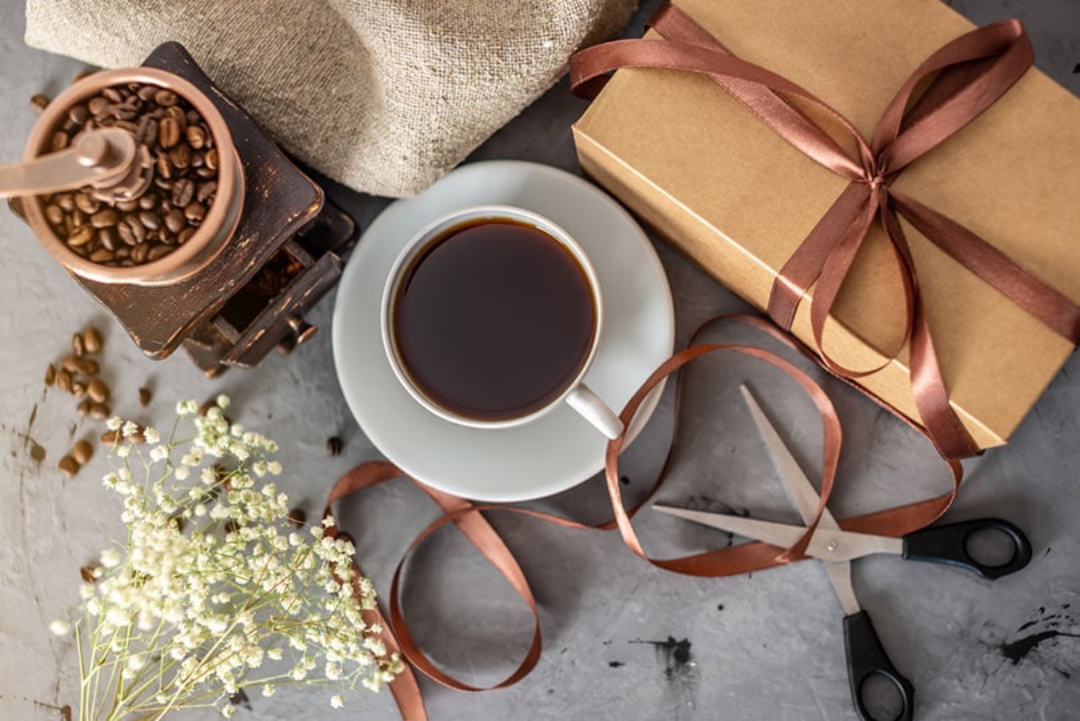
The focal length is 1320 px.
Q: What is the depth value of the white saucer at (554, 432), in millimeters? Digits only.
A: 565
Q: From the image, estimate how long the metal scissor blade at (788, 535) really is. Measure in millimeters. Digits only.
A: 109
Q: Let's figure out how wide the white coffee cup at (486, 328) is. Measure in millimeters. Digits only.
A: 93
